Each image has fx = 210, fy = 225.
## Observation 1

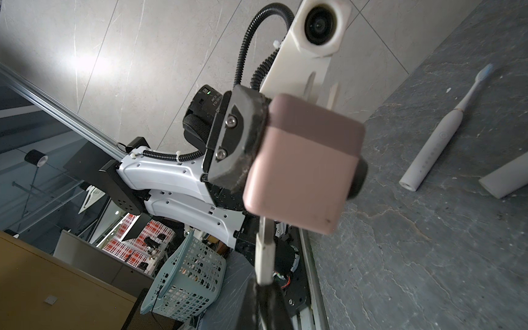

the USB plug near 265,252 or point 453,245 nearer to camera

the USB plug near 265,252

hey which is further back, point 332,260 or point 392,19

point 392,19

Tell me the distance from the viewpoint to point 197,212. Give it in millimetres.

386 millimetres

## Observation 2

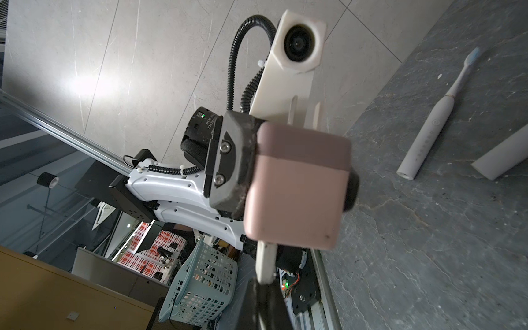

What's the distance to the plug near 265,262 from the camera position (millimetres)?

89 millimetres

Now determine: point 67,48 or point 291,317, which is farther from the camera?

point 67,48

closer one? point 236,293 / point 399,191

point 399,191

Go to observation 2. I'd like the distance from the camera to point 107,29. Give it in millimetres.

561 millimetres

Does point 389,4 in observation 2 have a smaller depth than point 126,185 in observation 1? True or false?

false

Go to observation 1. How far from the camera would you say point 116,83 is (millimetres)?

614 millimetres

